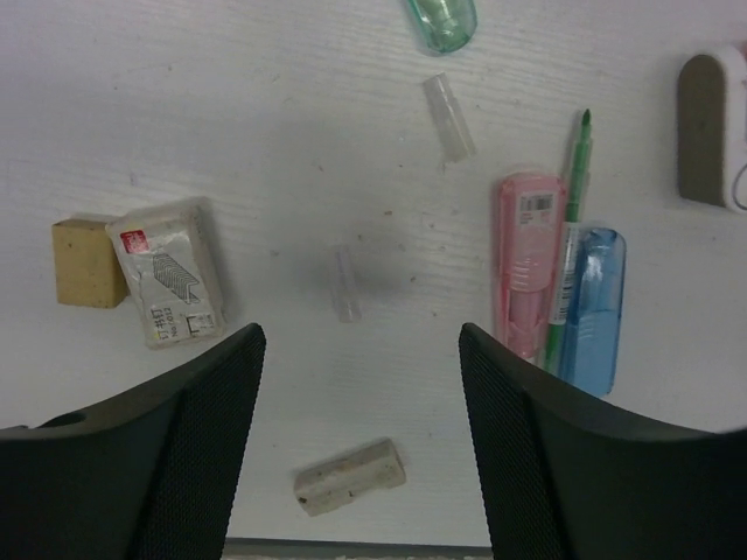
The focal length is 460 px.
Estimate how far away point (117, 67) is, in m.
0.162
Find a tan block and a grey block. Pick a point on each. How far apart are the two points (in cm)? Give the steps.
Tan block: pixel (85, 263), depth: about 17.2 cm
Grey block: pixel (348, 476), depth: about 22.5 cm
Offset in the image plane: about 14.2 cm
Depth offset = 22.5 - 17.2 = 5.3 cm
Total distance = sqrt(offset in the image plane^2 + depth offset^2) = sqrt(14.2^2 + 5.3^2) = 15.2 cm
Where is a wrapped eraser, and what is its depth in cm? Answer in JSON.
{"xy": [169, 271], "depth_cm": 17.4}
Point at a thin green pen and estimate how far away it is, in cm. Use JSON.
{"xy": [572, 222], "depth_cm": 19.3}
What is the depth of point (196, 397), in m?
0.094
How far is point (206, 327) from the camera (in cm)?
18.4
